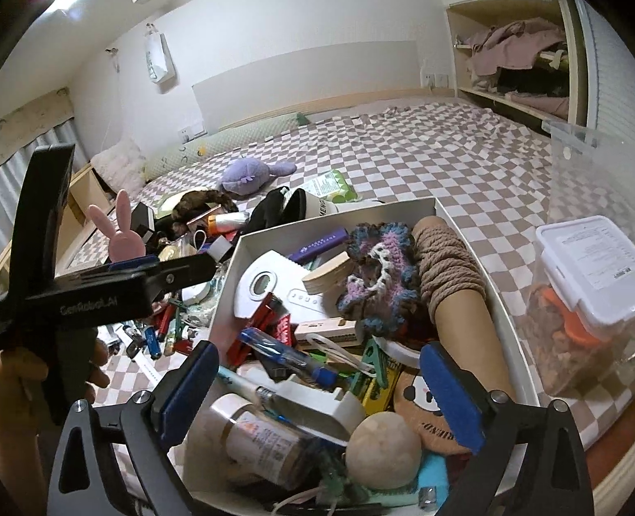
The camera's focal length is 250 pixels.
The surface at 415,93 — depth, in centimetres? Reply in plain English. Judging by eye, the surface at 415,93 is 109.0cm from the camera.
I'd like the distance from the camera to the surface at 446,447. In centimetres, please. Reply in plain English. The surface at 446,447 sits 11.1cm from the camera.
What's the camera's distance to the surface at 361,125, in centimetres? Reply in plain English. In camera coordinates, the surface at 361,125 has a depth of 91.3cm.
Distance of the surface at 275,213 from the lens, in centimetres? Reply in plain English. The camera is separated from the surface at 275,213 by 47.1cm.
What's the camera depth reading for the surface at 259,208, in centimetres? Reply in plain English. The surface at 259,208 lies at roughly 49.3cm from the camera.
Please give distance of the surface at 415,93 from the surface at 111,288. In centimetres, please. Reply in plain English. The real-world distance between the surface at 415,93 and the surface at 111,288 is approximately 148.6cm.
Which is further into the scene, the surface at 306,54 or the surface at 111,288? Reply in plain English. Of the surface at 306,54 and the surface at 111,288, the one farther from the camera is the surface at 306,54.
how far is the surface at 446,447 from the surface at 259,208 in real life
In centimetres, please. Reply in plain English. The surface at 259,208 and the surface at 446,447 are 48.2cm apart.
